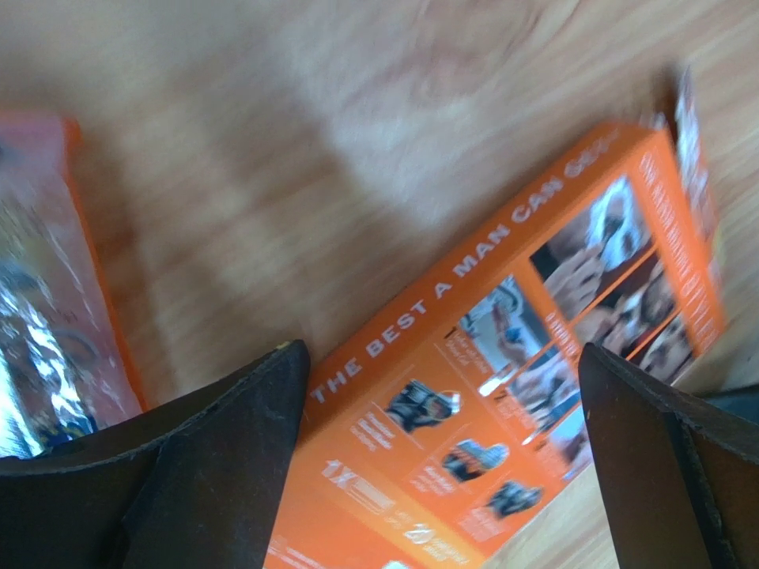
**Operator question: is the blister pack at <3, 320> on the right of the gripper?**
no

